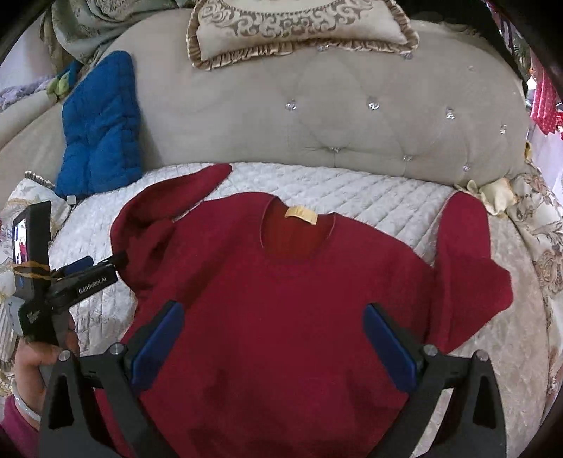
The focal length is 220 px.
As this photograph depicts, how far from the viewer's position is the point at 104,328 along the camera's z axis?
0.710ft

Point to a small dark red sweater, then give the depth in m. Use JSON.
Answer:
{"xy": [281, 299], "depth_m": 0.210}

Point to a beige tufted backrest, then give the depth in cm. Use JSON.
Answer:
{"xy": [316, 116], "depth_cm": 35.5}

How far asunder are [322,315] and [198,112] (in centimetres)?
49.7

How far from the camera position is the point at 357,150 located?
0.373 m

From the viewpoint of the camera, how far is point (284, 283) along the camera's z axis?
0.736 feet

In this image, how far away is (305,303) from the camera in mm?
205

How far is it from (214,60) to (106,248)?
453 mm

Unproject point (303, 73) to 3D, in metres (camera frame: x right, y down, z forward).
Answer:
(0.058, -0.314, 0.312)

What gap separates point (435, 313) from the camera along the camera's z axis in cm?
16.4

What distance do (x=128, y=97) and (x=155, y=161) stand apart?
9.23 inches

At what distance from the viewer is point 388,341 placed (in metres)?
0.078

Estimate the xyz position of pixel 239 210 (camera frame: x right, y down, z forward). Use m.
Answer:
(-0.047, -0.044, 0.308)

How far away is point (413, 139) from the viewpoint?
0.311 m

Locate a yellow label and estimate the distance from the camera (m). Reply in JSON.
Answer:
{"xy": [301, 215], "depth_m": 0.299}

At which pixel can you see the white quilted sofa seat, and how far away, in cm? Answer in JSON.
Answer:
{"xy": [352, 190], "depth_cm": 34.7}

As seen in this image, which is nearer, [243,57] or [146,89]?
[243,57]

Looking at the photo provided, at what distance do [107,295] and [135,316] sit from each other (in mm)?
95

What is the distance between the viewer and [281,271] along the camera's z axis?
236mm

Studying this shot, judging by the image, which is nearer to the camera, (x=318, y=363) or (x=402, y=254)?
(x=318, y=363)

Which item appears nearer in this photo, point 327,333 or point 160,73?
point 327,333

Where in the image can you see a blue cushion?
(98, 127)

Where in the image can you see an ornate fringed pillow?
(299, 28)
